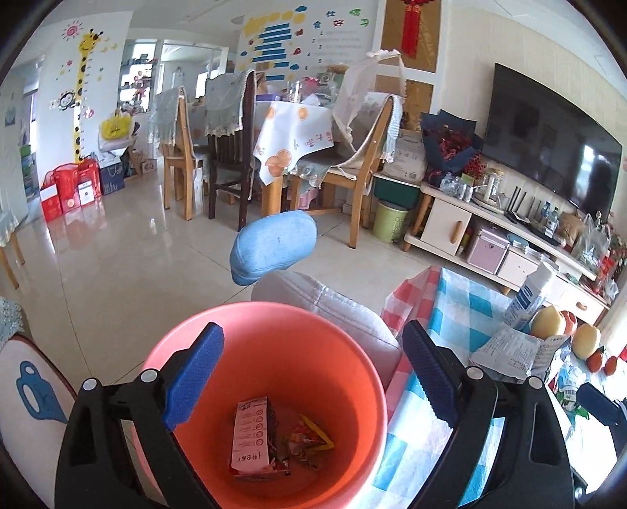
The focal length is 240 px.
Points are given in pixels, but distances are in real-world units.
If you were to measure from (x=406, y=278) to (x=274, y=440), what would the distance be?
1129 millimetres

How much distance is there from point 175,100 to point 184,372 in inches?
61.57

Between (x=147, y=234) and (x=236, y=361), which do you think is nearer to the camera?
(x=236, y=361)

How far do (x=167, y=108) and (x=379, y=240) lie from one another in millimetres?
1651

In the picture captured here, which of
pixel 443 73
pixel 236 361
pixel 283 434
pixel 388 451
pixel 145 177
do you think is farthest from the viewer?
pixel 145 177

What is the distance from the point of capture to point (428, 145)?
1.184 meters

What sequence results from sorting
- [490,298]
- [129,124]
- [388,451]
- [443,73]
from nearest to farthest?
[388,451], [490,298], [443,73], [129,124]

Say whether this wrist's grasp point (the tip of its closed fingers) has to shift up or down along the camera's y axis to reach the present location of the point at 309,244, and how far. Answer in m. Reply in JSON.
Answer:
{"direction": "up", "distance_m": 0.071}

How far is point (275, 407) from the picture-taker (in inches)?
12.94

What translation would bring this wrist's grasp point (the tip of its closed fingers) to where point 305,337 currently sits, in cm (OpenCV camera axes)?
(-1.0, 4.8, 11.3)

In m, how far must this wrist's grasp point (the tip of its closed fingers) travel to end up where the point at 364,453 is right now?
0.123

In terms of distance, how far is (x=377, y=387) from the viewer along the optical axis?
0.175 m

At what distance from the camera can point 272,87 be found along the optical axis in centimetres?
110.0

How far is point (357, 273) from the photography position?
1.239 metres

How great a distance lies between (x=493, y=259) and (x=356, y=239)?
853mm

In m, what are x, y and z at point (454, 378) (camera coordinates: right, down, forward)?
(0.048, 0.041, 0.066)

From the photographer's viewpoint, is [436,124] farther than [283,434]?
Yes

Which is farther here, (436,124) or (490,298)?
(436,124)

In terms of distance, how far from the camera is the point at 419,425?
188 mm

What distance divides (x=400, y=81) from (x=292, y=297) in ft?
5.078

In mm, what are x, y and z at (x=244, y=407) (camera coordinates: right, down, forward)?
(-110, 230, 311)

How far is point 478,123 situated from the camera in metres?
1.113

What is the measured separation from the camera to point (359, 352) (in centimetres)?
20.6

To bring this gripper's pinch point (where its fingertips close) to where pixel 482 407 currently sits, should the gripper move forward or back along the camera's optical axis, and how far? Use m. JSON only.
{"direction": "back", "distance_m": 0.082}

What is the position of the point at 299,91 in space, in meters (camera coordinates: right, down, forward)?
(-0.078, -0.862, 1.019)

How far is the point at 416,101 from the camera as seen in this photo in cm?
126.7

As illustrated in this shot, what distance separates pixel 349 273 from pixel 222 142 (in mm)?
1030
